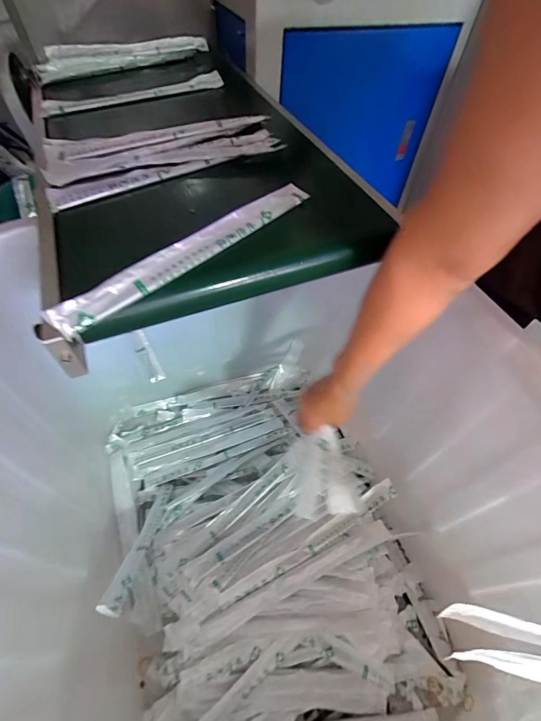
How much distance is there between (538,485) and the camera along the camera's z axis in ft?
1.186

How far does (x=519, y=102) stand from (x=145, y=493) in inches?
26.00

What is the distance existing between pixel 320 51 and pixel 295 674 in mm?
962

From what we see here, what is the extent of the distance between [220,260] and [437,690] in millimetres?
636

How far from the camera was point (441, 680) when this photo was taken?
19.68 inches

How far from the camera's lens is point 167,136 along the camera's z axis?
1.492 feet

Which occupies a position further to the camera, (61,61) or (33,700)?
(61,61)

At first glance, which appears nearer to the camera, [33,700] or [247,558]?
[33,700]

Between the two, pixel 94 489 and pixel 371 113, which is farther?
pixel 371 113

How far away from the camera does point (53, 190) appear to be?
37.5cm

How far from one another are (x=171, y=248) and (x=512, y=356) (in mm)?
348

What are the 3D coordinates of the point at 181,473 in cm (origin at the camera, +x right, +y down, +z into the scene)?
(-15.8, 20.1, 63.6)

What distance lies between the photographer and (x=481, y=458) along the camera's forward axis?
0.424 m

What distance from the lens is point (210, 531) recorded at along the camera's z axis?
0.517m

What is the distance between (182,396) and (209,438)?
114mm

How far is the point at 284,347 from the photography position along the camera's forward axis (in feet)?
2.434

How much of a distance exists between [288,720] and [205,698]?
11.7cm

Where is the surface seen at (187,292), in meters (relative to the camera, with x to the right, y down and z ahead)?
(-0.075, -0.061, 0.320)

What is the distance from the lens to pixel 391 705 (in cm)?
49.3

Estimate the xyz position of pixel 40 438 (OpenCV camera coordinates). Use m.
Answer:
(-0.298, 0.101, 0.461)

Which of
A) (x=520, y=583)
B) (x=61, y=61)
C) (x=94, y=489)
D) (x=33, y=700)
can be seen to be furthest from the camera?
(x=61, y=61)

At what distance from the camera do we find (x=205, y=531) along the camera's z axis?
0.520m

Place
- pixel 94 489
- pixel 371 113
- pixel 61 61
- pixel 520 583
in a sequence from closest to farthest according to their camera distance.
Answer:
pixel 520 583 → pixel 94 489 → pixel 61 61 → pixel 371 113
